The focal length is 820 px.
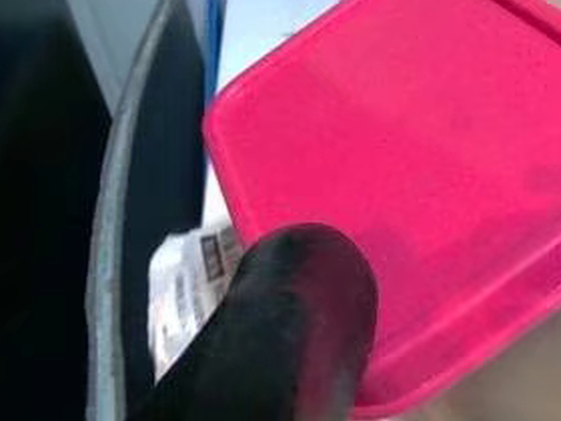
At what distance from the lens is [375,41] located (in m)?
0.165

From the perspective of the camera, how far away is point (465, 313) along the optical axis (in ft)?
0.346

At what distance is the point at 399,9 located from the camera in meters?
0.169

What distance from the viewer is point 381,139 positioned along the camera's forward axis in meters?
0.143

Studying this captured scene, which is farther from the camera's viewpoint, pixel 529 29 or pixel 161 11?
pixel 161 11

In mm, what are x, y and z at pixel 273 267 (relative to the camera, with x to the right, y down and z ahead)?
(0, 6, 91)

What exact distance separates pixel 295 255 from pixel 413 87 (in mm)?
65

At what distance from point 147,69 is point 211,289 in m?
0.333

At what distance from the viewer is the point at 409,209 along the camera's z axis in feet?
0.414

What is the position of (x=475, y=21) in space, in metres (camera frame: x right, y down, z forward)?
(0.037, -0.036, 0.151)

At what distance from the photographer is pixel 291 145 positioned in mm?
158

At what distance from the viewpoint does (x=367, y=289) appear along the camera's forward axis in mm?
101

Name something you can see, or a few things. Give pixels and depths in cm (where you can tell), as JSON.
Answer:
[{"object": "tub", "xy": [539, 417]}, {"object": "hot-pink lid", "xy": [451, 157], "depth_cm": 12.9}]

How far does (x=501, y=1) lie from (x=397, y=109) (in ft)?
0.097

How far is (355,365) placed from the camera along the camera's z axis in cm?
9.6

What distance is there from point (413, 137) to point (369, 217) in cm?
1.8
